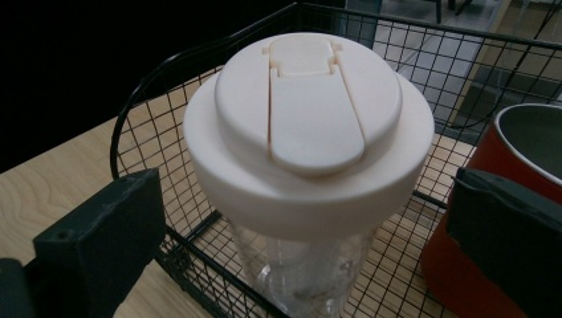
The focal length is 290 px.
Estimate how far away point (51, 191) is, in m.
0.309
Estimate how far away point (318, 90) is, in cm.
8.7
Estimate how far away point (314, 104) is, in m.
0.082
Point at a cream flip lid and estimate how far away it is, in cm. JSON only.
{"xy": [308, 119], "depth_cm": 7.8}
